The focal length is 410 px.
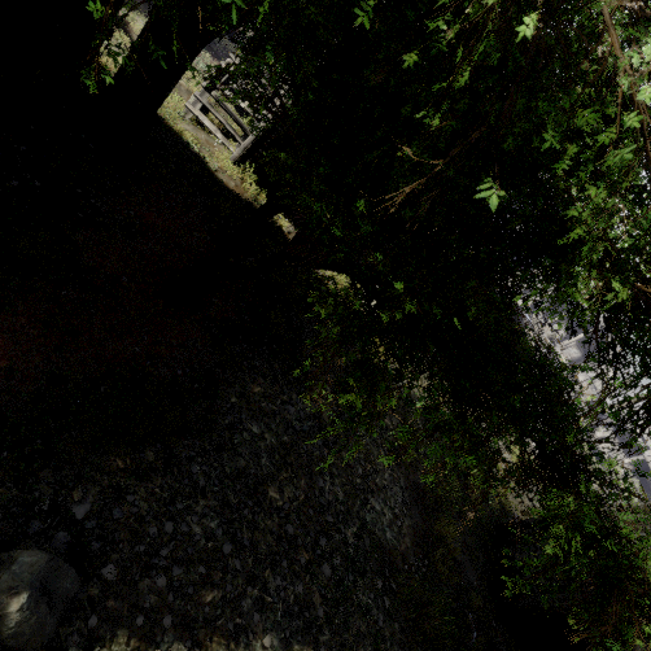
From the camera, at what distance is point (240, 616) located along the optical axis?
257 inches

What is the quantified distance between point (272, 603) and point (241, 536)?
113cm

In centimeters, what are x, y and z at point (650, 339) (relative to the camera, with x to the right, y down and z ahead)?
(246, 8, 329)

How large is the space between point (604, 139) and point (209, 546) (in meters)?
7.18

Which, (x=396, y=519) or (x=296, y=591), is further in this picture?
(x=396, y=519)

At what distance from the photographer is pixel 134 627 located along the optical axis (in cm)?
544

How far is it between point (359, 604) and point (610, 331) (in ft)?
24.5

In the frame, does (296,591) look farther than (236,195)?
No

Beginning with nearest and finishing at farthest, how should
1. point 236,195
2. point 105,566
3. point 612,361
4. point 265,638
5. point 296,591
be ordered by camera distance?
point 612,361, point 105,566, point 265,638, point 296,591, point 236,195

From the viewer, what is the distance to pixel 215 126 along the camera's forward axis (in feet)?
50.3

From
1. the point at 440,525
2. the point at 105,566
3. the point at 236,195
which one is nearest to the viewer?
the point at 105,566

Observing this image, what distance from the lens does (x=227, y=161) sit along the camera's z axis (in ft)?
45.2

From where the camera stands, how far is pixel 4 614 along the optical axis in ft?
13.2

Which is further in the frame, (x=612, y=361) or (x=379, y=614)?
(x=379, y=614)

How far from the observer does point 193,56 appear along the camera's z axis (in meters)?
9.12

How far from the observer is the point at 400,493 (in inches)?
453

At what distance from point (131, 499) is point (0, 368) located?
8.65ft

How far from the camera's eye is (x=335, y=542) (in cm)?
878

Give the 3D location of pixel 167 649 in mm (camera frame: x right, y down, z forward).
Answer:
(-2072, 4160, 5604)

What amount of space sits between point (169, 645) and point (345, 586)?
12.1 ft

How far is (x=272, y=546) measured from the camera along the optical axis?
760 cm

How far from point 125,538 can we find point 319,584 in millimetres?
3823

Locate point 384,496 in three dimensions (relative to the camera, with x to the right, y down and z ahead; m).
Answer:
(1.44, 4.25, 10.91)
